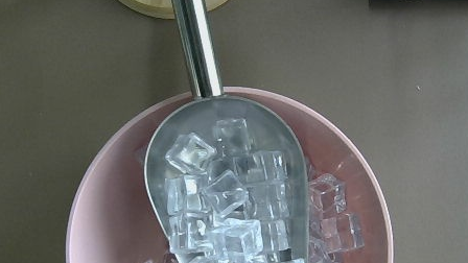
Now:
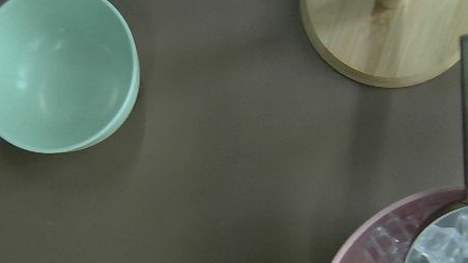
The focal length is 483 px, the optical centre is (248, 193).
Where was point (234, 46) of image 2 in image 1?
out of view
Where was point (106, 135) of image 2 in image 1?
out of view
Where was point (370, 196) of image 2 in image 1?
hidden
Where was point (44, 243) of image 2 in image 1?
out of view
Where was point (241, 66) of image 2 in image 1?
[36, 13]
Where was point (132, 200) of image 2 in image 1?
out of view
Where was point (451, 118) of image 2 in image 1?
[243, 42]
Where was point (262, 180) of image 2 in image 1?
[65, 124]
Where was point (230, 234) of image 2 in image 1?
[38, 181]
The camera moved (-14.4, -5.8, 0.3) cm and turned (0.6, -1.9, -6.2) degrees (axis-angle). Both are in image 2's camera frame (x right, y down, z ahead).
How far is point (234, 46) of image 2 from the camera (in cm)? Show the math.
In image 1: out of view, so can't triangulate
Depth by eye ≈ 41.8 cm
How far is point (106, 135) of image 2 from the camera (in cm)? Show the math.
In image 1: out of view, so can't triangulate
Depth by eye ≈ 38.4 cm
